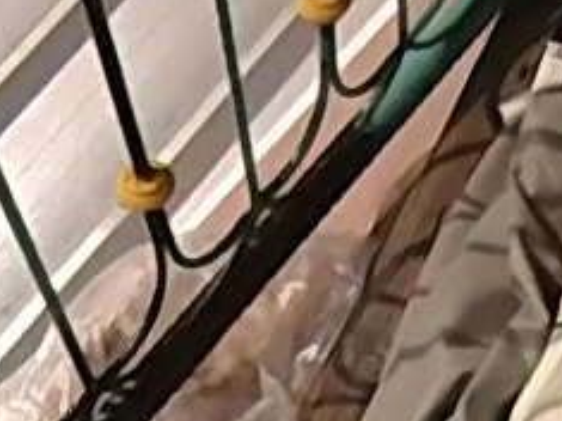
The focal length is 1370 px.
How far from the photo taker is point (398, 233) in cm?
121.4

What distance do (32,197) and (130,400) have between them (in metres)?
0.68

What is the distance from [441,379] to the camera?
996 mm

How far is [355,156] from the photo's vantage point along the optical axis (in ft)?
3.97

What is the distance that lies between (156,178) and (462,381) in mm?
270

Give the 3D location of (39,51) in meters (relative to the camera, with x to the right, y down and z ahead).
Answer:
(-0.327, -0.215, 1.863)

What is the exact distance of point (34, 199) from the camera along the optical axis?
1736 mm

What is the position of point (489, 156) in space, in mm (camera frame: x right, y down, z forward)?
(188, -48, 1237)

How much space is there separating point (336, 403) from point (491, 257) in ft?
0.60

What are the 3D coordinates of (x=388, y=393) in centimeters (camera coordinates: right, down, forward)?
(8.3, 14.1, 105.1)

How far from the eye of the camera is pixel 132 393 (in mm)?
1099

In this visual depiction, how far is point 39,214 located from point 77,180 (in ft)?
0.23

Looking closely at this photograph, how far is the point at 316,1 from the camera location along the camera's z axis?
1.01 metres

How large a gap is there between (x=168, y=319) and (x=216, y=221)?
0.12 meters

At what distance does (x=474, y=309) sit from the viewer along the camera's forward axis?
1.07 m

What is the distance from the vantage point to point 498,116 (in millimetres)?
1272

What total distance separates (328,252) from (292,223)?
0.231 feet

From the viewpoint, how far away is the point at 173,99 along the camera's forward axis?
1856 mm
